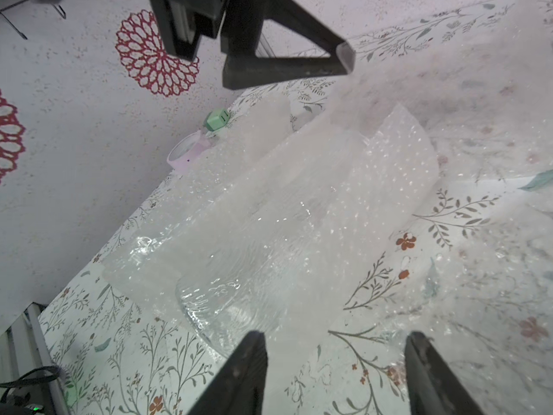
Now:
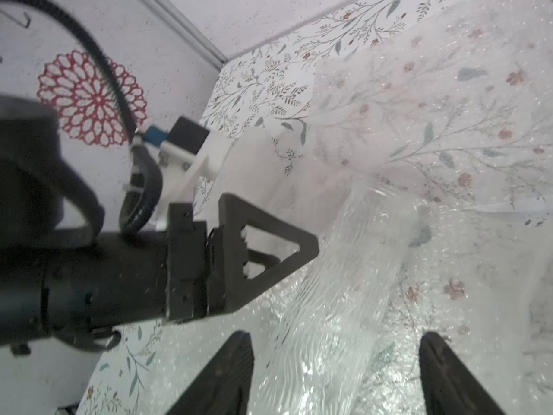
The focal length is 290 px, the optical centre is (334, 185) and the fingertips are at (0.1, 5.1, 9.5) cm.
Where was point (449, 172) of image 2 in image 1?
[431, 153]
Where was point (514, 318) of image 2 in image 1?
[450, 270]
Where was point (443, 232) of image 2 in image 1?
[410, 198]
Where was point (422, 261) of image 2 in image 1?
[385, 218]
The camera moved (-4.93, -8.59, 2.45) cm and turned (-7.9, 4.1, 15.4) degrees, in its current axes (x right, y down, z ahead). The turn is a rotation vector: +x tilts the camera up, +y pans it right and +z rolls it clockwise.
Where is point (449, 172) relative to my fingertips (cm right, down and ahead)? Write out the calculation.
Same point in image 1: (431, 153)
Lens distortion: small
Without the rotation = (431, 153) rotated by (7.9, -4.1, -15.4) degrees = (394, 91)
Parallax in y = 91 - 172 = -81 px
Pixels from centre = 91 - 185 = -94 px
Depth = (focal length * move down - pixels from centre * move ahead) / parallax = (290 * (-8.59) - (-94) * 2.45) / (-81) = (-2491.1 - (-230.3)) / (-81) = -2260.8 / (-81) = 27.9 cm
Right of the camera: about 11.1 cm
Down from the camera: about -1.1 cm
From the fingertips = (right, down, depth) - fingertips = (11.1, -1.1, 27.9) - (0.1, 5.1, 9.5) = (11.0, -6.2, 18.4) cm
Between the fingers? no
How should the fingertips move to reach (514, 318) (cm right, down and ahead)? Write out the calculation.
Same point in image 1: (450, 270)
Lens distortion: small
Without the rotation = (450, 270) rotated by (7.9, -4.1, -15.4) degrees = (437, 198)
Parallax in y = 198 - 318 = -120 px
Pixels from centre = 198 - 185 = 13 px
Depth = (focal length * move down - pixels from centre * move ahead) / parallax = (290 * (-8.59) - 13 * 2.45) / (-120) = (-2491.1 - 31.85) / (-120) = -2522.95 / (-120) = 21.0 cm
Right of the camera: about 13.0 cm
Down from the camera: about 9.0 cm
From the fingertips = (right, down, depth) - fingertips = (13.0, 9.0, 21.0) - (0.1, 5.1, 9.5) = (12.9, 3.9, 11.5) cm
Between the fingers? no
